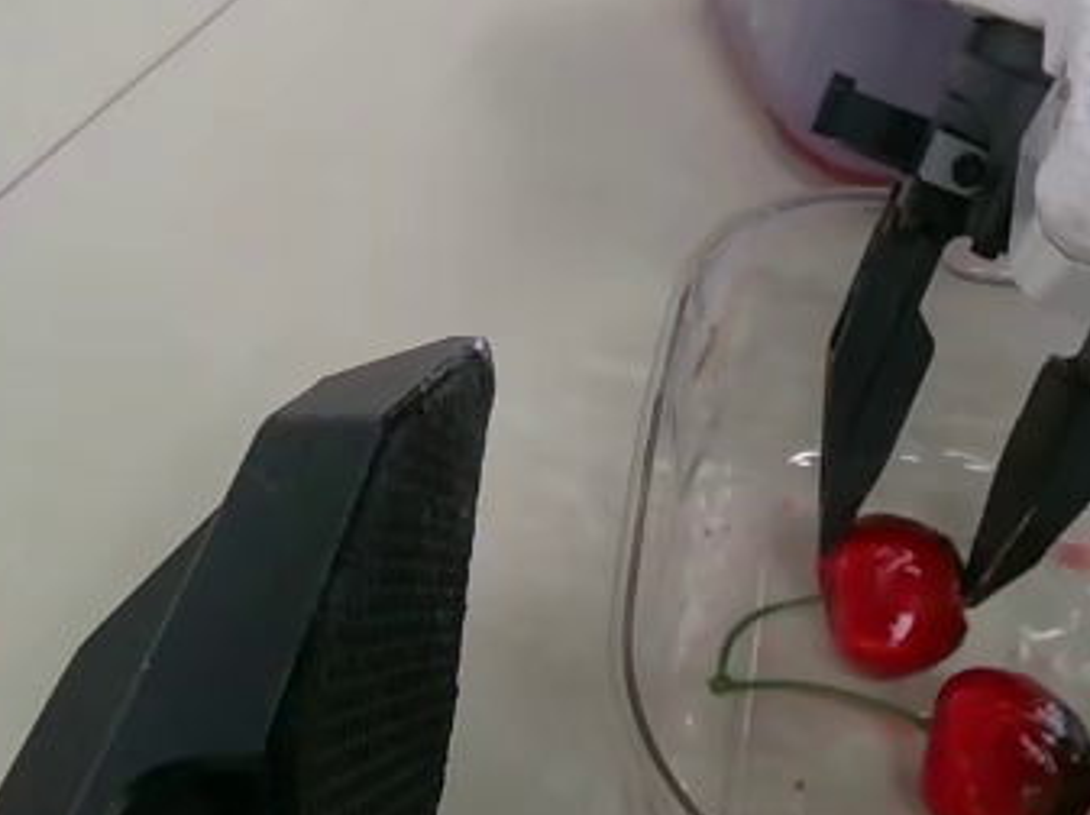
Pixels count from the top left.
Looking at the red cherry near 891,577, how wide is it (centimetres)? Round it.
It measures about 3 cm.
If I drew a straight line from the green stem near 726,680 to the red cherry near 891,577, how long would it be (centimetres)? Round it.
Looks like 4 cm.
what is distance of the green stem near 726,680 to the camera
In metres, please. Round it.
Somewhere near 0.25 m.
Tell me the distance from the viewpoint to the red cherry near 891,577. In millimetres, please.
The depth is 249 mm.
